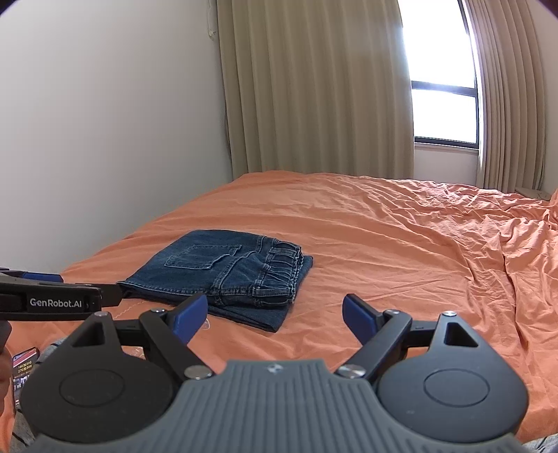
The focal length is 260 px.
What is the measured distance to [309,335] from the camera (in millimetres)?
313

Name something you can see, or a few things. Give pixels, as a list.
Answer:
- phone-like screen (24, 366)

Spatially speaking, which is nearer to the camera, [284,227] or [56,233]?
[284,227]

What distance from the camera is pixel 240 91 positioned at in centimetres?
181.3

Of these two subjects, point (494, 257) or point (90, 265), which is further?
point (90, 265)

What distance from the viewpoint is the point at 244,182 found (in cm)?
117.0

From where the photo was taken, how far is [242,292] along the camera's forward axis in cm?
37.5

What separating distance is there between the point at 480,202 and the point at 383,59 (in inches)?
47.97

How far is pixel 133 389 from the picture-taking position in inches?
1.78

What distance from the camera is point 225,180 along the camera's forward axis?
2090 mm

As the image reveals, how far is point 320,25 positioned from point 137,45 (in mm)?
1233

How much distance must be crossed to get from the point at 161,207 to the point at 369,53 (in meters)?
1.693

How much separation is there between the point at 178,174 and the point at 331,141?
106.3 cm

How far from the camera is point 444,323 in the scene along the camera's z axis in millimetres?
75

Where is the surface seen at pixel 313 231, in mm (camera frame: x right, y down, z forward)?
(87, -8, 634)

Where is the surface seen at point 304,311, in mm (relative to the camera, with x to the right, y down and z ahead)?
(38, 109, 358)

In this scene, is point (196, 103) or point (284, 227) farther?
point (196, 103)

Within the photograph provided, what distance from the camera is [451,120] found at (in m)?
1.525
